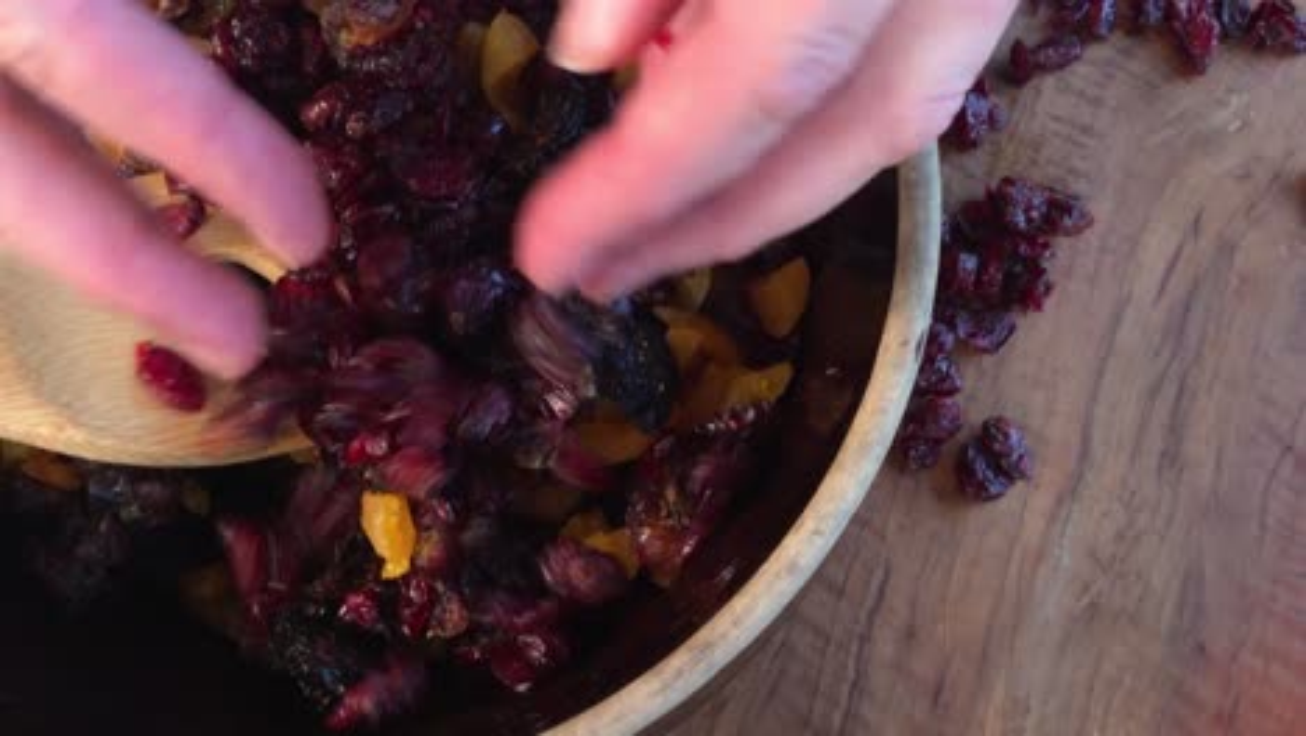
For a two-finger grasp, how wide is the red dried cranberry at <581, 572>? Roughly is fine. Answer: 0.01 m.
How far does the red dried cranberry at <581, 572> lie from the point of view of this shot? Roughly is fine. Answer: 0.43 m.
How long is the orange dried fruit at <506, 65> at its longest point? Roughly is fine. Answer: 0.02 m.
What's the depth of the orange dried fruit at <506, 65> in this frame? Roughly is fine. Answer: 0.43 m.
